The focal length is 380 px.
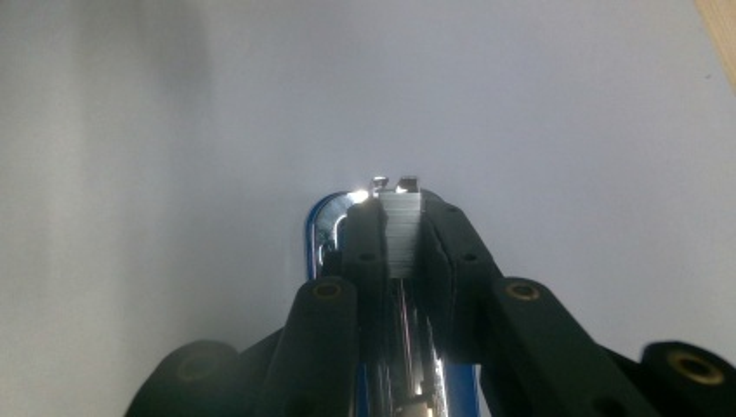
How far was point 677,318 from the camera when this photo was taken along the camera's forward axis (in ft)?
0.50

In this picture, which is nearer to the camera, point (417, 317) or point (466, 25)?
point (417, 317)

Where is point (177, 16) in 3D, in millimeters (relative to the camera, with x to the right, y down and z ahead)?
(-86, -88, 171)

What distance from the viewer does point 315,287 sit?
0.236 feet

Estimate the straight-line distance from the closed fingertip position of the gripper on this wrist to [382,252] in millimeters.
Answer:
34

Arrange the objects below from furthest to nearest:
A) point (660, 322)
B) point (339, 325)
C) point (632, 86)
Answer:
point (632, 86) → point (660, 322) → point (339, 325)

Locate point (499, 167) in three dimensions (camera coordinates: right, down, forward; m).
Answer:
(0.058, -0.018, 0.165)

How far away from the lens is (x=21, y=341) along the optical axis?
12.8 centimetres

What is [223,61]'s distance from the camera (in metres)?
0.17

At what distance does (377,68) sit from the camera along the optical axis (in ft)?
0.57

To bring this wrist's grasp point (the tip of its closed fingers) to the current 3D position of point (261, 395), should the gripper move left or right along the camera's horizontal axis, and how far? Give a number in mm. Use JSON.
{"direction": "left", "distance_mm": 23}

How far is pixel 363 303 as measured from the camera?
0.07 metres

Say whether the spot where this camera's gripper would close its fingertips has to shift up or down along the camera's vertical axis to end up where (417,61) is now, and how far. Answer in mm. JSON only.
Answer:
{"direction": "up", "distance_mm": 77}

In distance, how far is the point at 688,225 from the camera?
0.543 ft

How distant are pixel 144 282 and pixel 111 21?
0.12 meters

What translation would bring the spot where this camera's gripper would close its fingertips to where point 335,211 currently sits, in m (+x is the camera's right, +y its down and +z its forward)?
(-0.019, -0.008, 0.013)

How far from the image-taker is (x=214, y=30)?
0.559 ft

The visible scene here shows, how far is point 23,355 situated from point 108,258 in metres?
0.04

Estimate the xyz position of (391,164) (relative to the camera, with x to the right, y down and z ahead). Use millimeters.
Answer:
(11, -19, 160)

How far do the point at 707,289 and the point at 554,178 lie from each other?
0.254 feet

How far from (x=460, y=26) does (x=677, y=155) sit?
119 millimetres

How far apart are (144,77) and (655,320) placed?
0.774ft

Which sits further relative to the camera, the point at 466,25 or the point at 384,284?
the point at 466,25

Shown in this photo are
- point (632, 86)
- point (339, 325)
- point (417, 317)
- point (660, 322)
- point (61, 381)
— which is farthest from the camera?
point (632, 86)

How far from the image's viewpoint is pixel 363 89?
170mm

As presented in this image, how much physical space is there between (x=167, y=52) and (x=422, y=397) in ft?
0.56

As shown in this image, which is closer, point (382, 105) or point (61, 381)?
point (61, 381)
